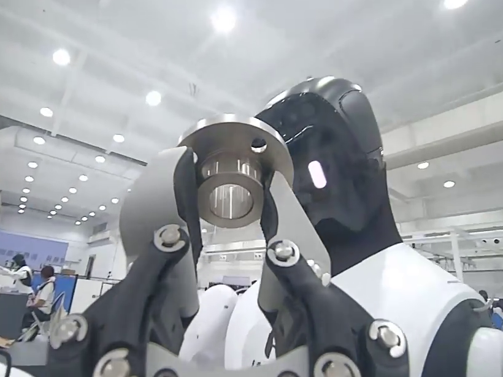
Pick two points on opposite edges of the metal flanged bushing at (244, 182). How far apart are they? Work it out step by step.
Real size: about 4.9 cm
Edge pixels: (224, 114), (255, 220)
Size in pixels = sqrt((255 - 224)^2 + (220 - 114)^2) = 110 px
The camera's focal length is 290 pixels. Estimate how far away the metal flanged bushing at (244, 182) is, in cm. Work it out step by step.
Depth = focal length * real size / size in pixels = 290 * 4.9 / 110 = 12.9 cm
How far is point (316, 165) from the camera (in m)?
0.391
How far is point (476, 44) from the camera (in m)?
3.030
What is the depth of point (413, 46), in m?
3.203
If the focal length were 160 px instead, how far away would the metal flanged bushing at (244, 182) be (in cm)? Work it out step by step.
Depth = focal length * real size / size in pixels = 160 * 4.9 / 110 = 7.1 cm
